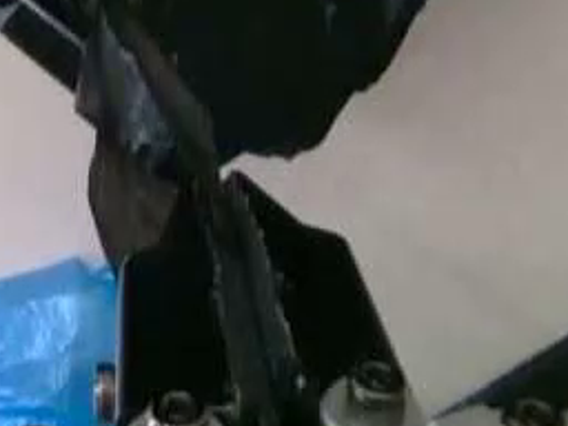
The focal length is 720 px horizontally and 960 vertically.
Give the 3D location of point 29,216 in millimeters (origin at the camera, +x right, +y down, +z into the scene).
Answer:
(-223, 2, 607)

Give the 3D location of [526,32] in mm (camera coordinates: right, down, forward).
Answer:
(130, -75, 434)

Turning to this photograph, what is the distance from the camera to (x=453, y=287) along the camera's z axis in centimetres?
56.8

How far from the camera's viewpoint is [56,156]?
55.8 centimetres

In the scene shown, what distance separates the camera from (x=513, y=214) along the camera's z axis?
1.688 ft

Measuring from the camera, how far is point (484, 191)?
1.665 ft

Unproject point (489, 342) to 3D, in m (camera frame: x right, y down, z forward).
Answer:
(0.152, 0.075, 0.598)

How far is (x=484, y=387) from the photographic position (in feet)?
2.053

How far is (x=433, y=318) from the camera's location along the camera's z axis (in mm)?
593

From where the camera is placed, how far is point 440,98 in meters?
0.470

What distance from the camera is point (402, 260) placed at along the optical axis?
0.560 meters

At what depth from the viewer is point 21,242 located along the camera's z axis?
0.633 m
